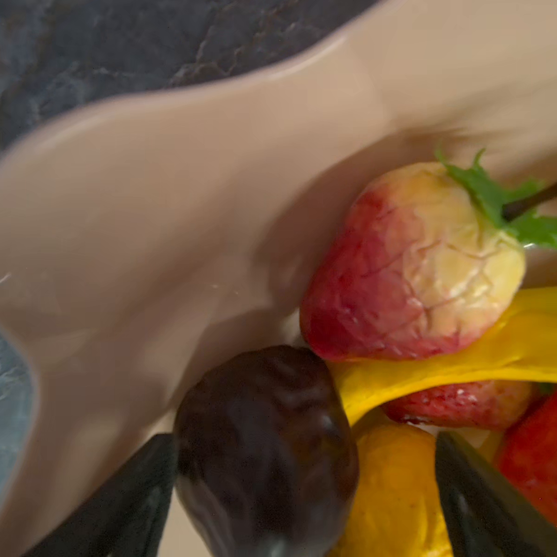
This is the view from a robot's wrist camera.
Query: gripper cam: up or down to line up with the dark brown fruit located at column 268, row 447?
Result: Up
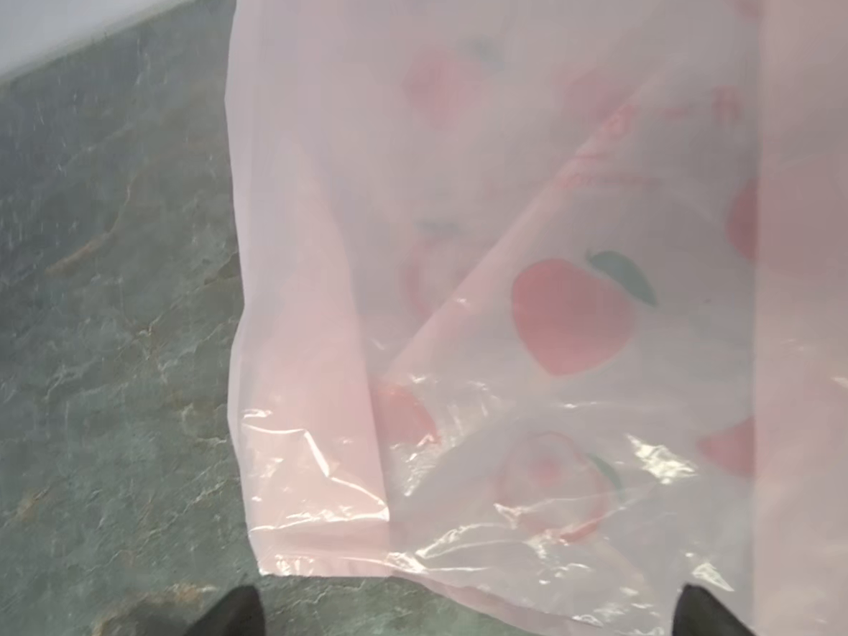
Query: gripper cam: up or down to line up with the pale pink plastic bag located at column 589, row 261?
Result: Up
